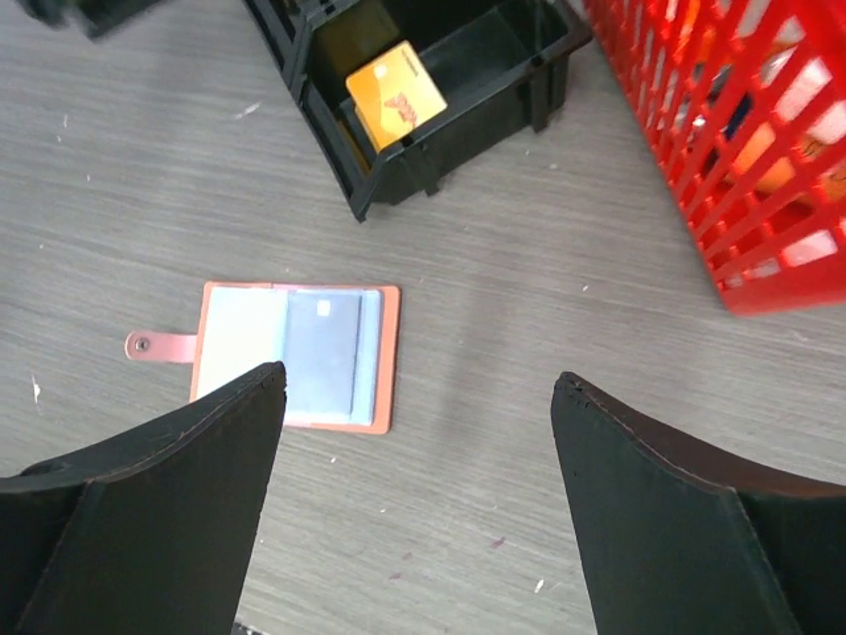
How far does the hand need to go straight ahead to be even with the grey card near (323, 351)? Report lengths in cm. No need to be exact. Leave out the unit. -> 13
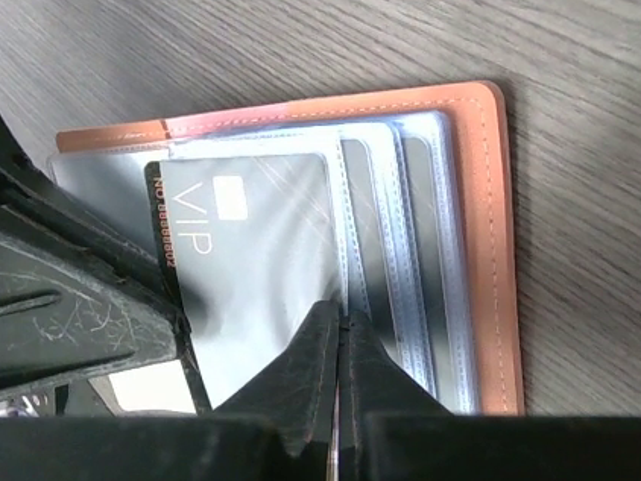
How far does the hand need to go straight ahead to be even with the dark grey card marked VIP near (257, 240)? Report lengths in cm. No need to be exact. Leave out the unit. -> 2
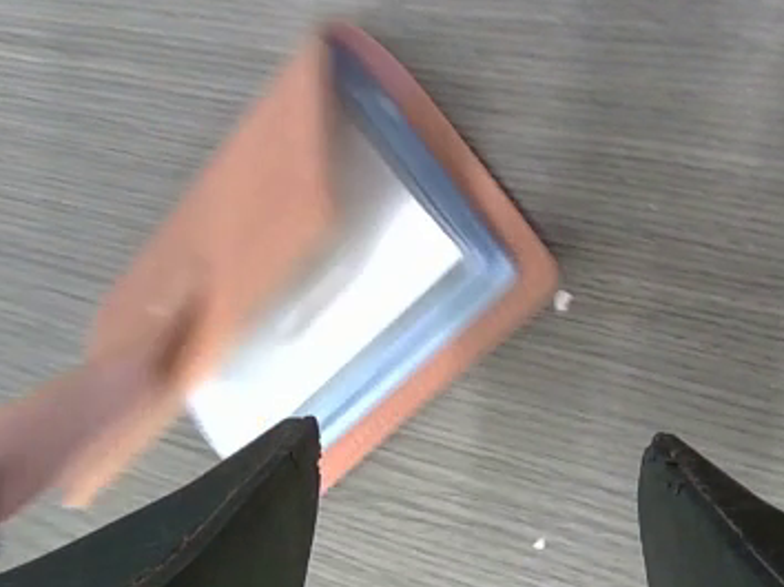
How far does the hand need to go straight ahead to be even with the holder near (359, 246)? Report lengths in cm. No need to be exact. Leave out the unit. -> 7
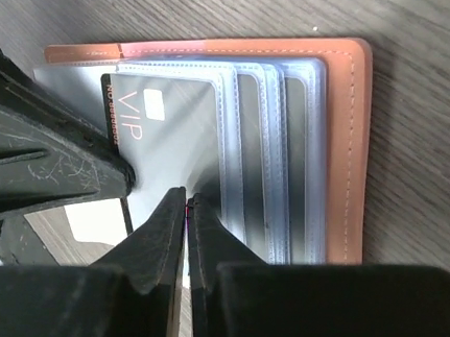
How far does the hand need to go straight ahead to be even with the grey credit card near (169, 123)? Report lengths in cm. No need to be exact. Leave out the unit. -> 2
